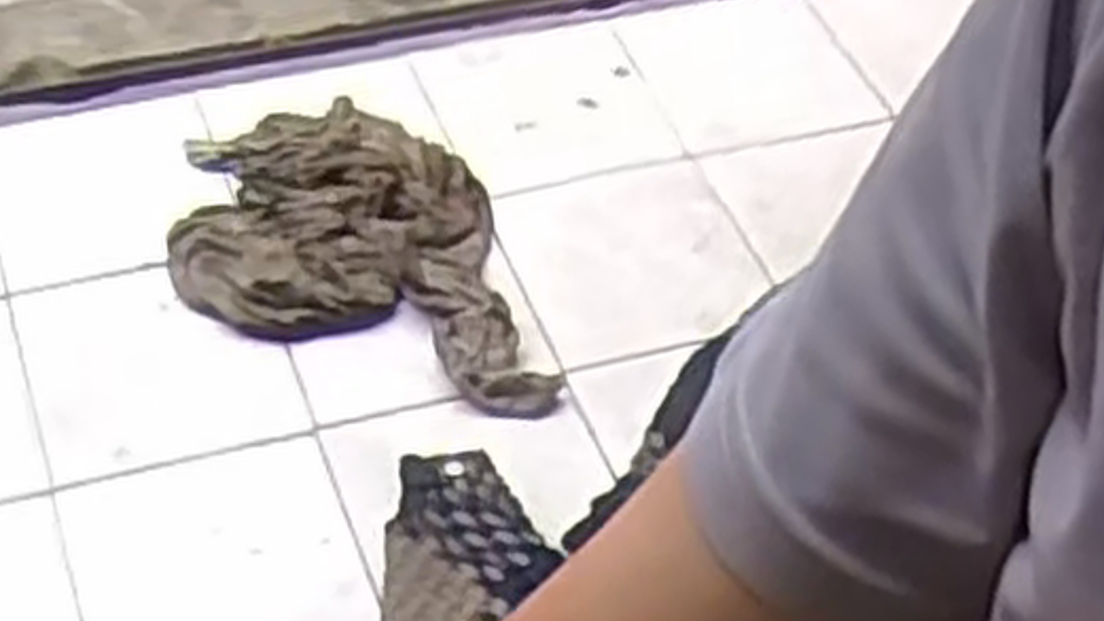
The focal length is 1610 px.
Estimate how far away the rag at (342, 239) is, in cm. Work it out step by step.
Endpoints: (167, 258), (564, 386)
True size ≈ 33.5 cm
Apparent size = sqrt((564 - 167)^2 + (386 - 258)^2) = 417 px
Distance = focal length * true size / apparent size = 1610 * 33.5 / 417 = 129.3 cm
